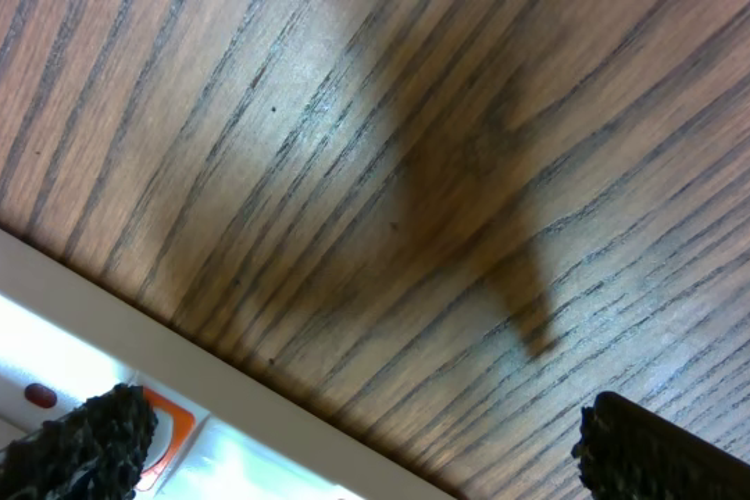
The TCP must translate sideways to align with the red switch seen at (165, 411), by 1.8 in left.
